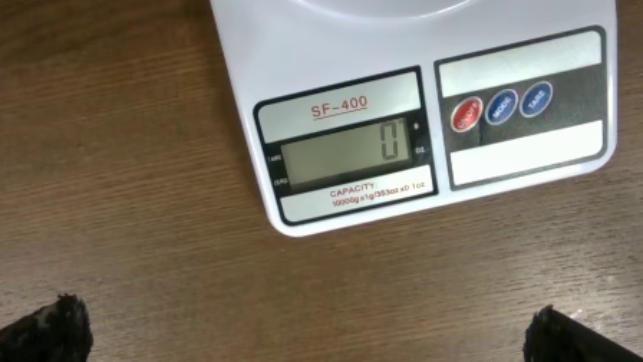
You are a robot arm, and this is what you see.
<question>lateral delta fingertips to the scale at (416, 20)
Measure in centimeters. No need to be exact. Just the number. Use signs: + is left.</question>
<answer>-4</answer>
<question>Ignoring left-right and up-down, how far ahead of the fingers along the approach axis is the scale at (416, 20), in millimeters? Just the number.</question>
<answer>113</answer>
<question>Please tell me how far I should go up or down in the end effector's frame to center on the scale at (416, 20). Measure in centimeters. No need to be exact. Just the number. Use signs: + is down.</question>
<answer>-4</answer>
